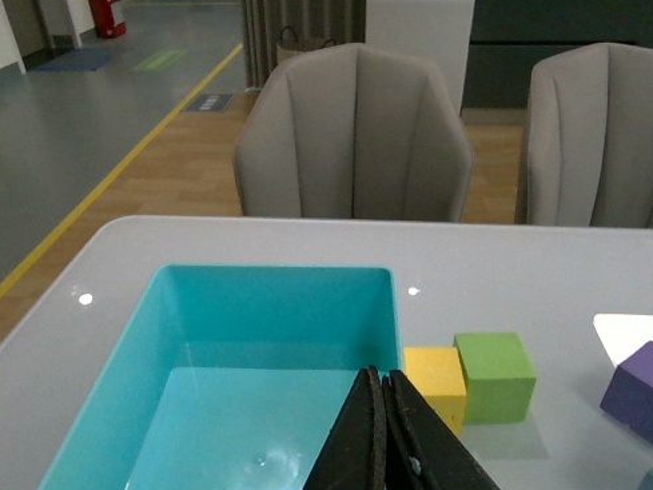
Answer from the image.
> Is the distance from the camera to the point at (262, 184) greater than the distance to the point at (259, 430)?
yes
> Where along the depth axis is the point at (341, 337), counting from the camera?
approximately 0.577 metres
> how far away is the point at (262, 184) from the point at (625, 147)
approximately 0.642 metres
> closest to cam between the point at (293, 108) and the point at (257, 425)?
the point at (257, 425)
> In three-dimensional space, how far apart are the point at (259, 430) and the point at (293, 108)?
approximately 0.613 metres
